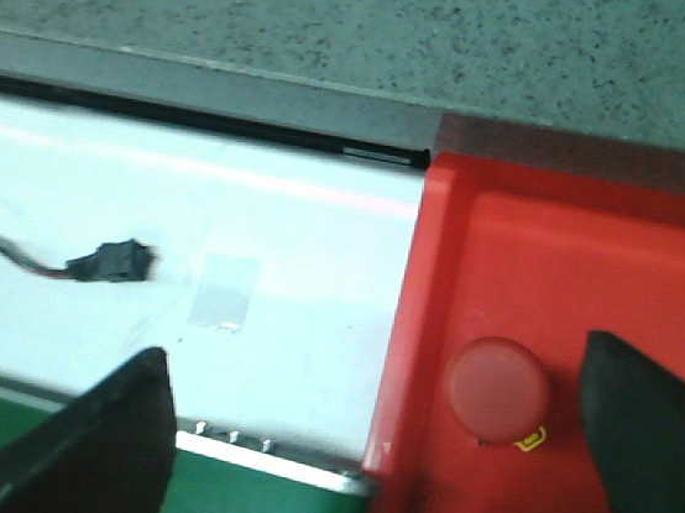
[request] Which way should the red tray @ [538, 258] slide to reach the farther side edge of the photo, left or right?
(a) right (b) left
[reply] b
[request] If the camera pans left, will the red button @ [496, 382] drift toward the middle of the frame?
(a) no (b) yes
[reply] a
